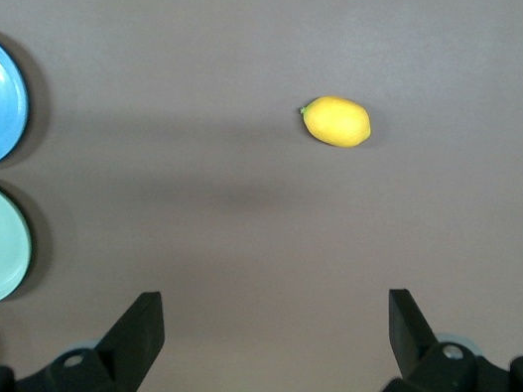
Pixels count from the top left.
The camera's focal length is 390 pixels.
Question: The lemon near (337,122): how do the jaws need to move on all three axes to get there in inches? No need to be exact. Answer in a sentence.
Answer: The move is 2 inches right, 2 inches up and 13 inches forward.

